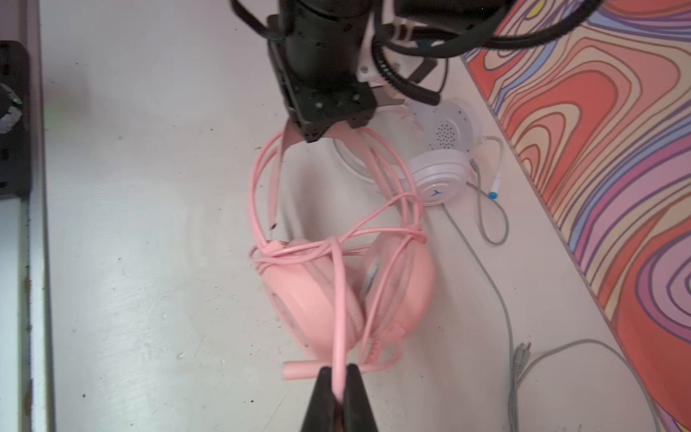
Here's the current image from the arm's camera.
camera range to pixel (528, 31) = 53 centimetres
camera depth of pixel (600, 28) = 44 centimetres
distance camera to pixel (552, 290) = 45 centimetres
pixel (111, 153) z distance from camera = 33 centimetres
pixel (647, 267) depth from viewpoint = 43 centimetres
more remote of pixel (604, 248) and pixel (68, 331) = pixel (604, 248)
range pixel (600, 28) to pixel (552, 290) = 39 centimetres
